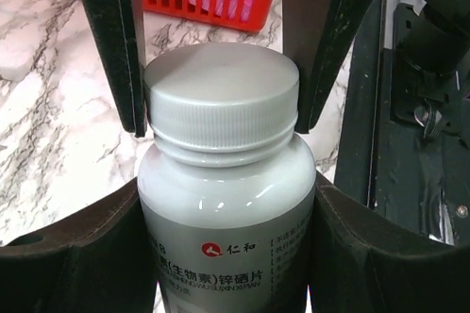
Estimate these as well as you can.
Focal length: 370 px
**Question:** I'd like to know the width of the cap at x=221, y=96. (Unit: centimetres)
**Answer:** 3.5 cm

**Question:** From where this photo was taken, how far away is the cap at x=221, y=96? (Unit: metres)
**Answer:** 0.080 m

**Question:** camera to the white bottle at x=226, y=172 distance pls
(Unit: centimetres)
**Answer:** 8.7 cm

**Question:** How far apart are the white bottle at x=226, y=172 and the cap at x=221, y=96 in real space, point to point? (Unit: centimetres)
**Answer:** 1.9 cm

